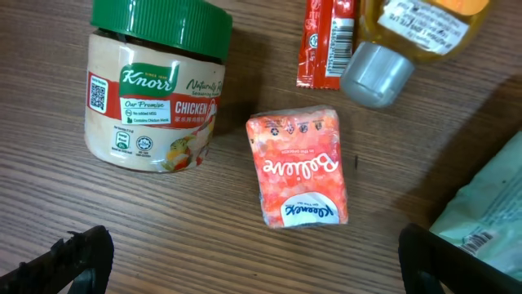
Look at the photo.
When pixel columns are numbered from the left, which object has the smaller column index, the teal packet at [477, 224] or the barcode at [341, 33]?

The barcode

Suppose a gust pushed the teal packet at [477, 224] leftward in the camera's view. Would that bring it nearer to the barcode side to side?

Yes

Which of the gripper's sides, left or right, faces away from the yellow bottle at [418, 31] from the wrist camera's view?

Left

